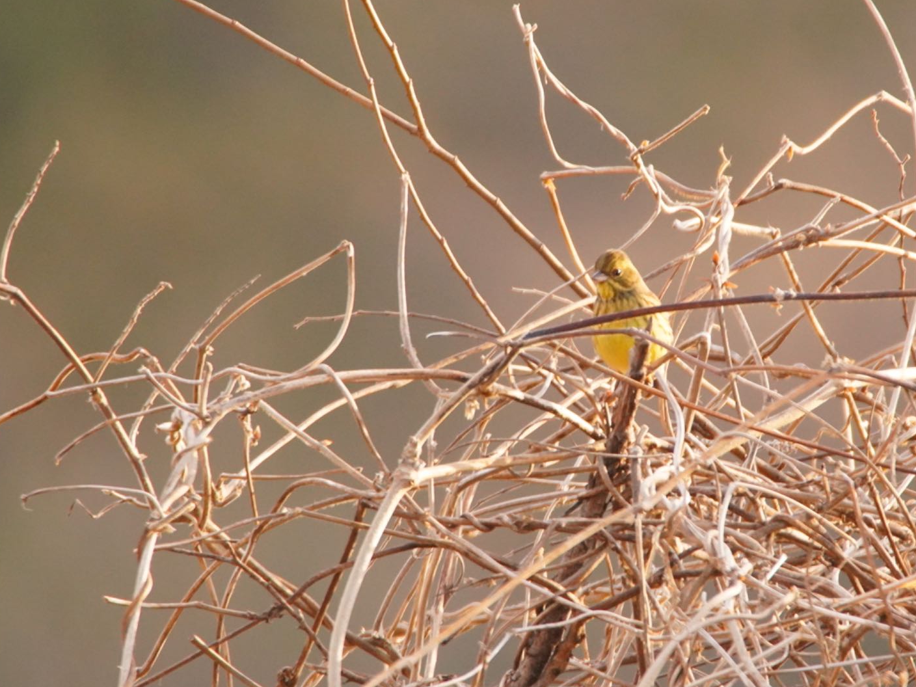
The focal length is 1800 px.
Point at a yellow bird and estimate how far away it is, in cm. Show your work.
Position in the image: (620, 299)
Opposite edges: (612, 248), (648, 364)
Apparent size = √((648 - 612)² + (364 - 248)²) = 121 px
Real size ≈ 8.0 cm
Depth = focal length × real size / apparent size = 1800 × 8.0 / 121 = 119.0 cm
